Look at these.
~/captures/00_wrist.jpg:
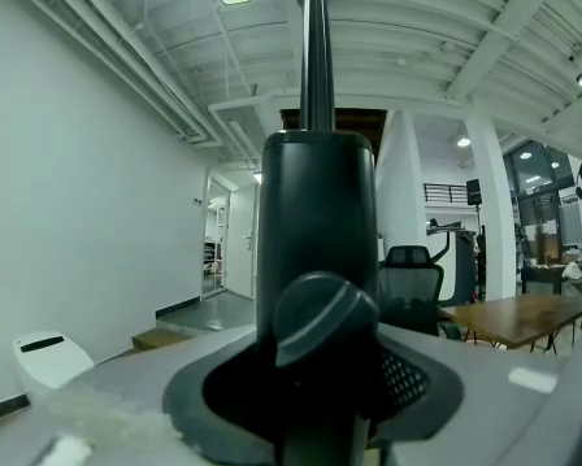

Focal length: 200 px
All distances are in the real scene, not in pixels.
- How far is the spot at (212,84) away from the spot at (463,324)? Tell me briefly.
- approx 2.91 metres
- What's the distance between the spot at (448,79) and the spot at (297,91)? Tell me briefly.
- I get 1.64 metres.
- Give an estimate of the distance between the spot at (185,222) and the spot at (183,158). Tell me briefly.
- The distance is about 0.85 metres.
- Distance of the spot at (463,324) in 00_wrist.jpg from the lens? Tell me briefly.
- Close to 0.76 metres.
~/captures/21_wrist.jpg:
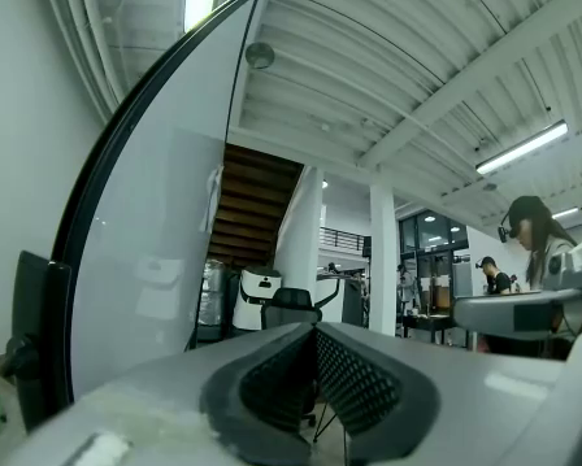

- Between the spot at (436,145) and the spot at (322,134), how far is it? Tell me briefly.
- ~1.42 metres
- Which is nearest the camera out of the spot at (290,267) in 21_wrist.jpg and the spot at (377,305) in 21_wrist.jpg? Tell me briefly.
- The closer one is the spot at (377,305) in 21_wrist.jpg.
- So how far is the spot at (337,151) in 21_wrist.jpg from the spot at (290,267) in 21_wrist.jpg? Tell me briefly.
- It's about 1.60 metres.
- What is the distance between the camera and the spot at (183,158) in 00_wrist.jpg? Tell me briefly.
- The camera is 2.36 metres from the spot at (183,158) in 00_wrist.jpg.
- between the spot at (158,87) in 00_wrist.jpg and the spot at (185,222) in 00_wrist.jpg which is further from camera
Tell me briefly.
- It would be the spot at (185,222) in 00_wrist.jpg.
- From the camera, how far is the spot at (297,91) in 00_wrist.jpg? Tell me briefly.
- 1.63 metres or so.
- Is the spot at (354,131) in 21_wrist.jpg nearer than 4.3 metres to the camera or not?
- Yes
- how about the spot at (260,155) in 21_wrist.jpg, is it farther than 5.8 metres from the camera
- No
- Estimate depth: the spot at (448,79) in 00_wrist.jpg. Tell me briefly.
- About 1.34 metres from the camera.
